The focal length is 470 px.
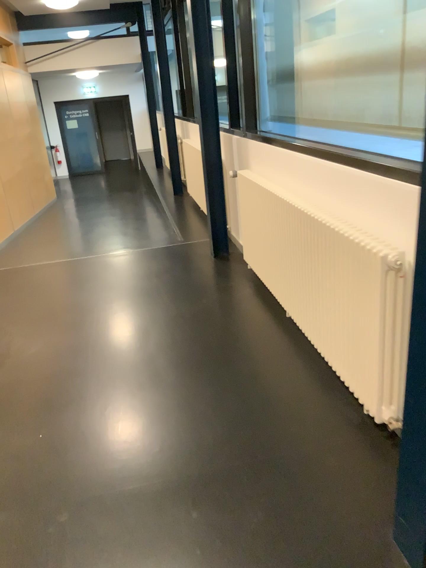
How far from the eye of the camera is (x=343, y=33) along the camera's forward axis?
2.47 meters

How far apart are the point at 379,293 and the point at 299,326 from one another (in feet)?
3.61

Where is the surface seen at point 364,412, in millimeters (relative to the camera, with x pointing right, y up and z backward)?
(690, -613, -2152)

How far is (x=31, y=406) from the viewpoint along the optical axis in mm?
2457

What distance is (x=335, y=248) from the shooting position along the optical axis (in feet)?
7.00

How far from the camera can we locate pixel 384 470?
1.85 meters

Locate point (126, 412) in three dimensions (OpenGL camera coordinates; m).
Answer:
(-0.42, -0.67, -2.34)

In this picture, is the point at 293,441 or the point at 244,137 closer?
the point at 293,441

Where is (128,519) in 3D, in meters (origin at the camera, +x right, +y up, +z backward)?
(-0.31, -0.89, -1.74)

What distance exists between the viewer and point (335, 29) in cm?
258

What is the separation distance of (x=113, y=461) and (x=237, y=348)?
1.06m

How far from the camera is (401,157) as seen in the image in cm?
189

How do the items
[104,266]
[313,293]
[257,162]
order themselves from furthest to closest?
1. [104,266]
2. [257,162]
3. [313,293]

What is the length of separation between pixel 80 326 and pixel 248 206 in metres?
1.53

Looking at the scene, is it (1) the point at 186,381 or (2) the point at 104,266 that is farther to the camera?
(2) the point at 104,266

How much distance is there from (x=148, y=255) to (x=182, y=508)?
3.12 meters

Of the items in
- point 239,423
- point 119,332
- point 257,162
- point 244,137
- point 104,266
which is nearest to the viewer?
point 239,423

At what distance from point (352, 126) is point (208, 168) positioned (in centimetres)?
197

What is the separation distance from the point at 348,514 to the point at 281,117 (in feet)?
10.5

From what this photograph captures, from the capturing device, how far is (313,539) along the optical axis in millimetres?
1594

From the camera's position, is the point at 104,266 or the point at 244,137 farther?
the point at 104,266

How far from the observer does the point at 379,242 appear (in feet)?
6.08

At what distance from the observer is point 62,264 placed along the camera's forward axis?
4652mm
